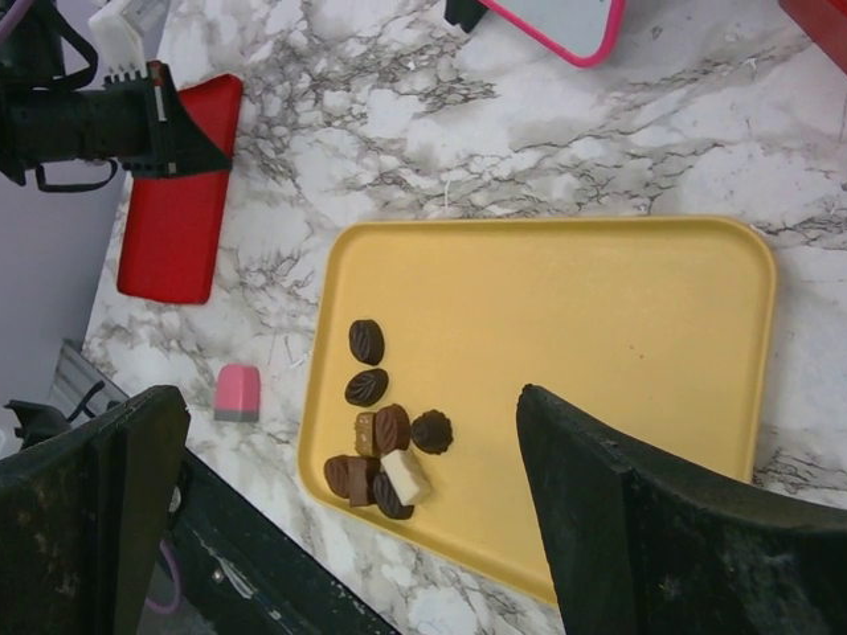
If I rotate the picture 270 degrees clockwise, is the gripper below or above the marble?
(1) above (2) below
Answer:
(2)
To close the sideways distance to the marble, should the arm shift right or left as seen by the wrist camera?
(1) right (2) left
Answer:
(1)
